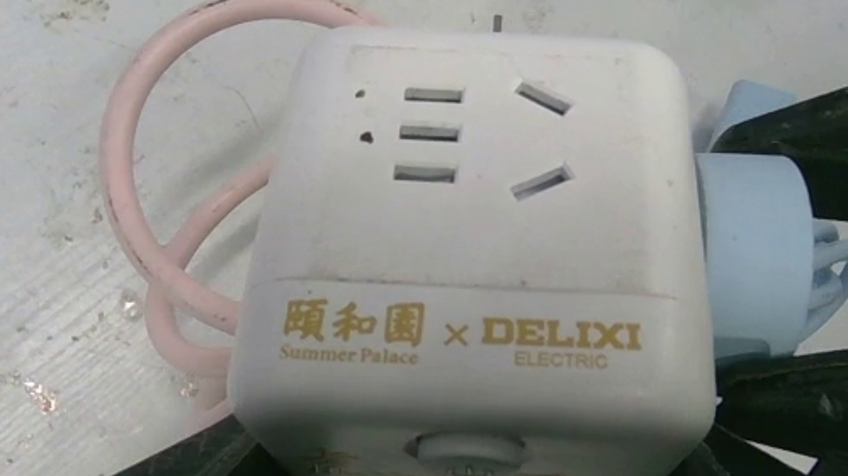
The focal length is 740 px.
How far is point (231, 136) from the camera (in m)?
0.269
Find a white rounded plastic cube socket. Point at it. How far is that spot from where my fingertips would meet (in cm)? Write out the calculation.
Where the fingertips would meet: at (482, 381), depth ≈ 14.9 cm
White rounded plastic cube socket: at (473, 361), depth ≈ 7.8 cm
Forward = object depth - fingertip depth = 7.8 - 14.9 = -7.1 cm
Right of the fingertips ≈ 0.1 cm
Down from the fingertips ≈ -1.0 cm
Straight-line distance = √(forward² + right² + down²) = √((-7.1)² + 0.1² + (-1.0)²) = 7.2 cm
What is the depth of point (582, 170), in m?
0.090
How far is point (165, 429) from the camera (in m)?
0.250
